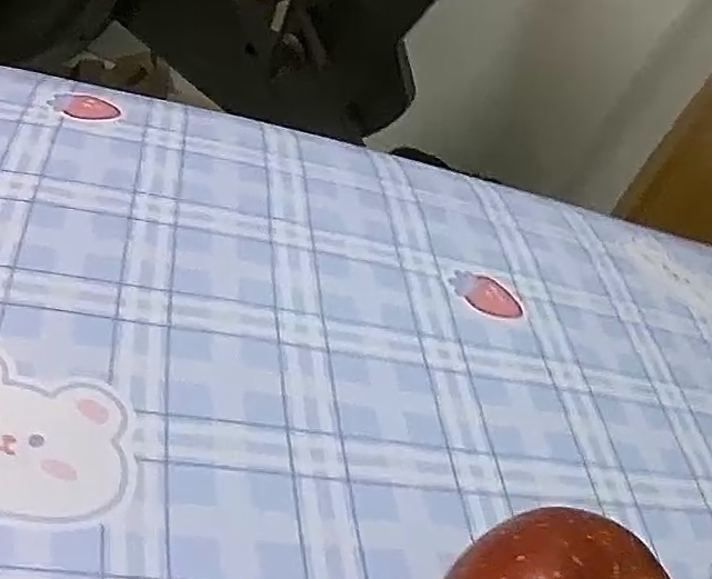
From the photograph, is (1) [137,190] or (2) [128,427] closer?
(2) [128,427]

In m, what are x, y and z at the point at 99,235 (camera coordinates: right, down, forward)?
(-0.084, -0.020, 0.265)

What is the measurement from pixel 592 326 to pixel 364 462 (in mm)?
141

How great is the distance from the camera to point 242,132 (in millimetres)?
348

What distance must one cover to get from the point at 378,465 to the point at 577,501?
0.066m

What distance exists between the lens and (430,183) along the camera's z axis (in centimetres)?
37.1

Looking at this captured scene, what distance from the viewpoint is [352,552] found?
7.98 inches

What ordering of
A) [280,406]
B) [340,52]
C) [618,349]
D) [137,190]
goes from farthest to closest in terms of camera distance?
[340,52]
[618,349]
[137,190]
[280,406]

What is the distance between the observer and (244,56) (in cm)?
99.9

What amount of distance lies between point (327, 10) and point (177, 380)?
2.754 ft

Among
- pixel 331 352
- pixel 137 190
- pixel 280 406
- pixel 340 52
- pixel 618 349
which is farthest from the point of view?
pixel 340 52

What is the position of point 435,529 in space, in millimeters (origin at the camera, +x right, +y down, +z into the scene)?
(21, 64, 217)

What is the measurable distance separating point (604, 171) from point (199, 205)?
1023 mm

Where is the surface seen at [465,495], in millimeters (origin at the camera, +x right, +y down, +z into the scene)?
(31, 58, 231)

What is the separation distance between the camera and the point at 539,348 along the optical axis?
30.3 cm

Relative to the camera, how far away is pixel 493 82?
125.3 cm

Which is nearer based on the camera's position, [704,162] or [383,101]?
[704,162]

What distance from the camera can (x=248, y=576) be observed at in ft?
0.614

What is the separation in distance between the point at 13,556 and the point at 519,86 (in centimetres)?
118.3

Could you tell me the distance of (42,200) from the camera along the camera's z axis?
26.9cm

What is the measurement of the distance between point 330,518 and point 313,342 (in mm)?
67

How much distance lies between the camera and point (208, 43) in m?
1.022

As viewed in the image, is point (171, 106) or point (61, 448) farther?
point (171, 106)
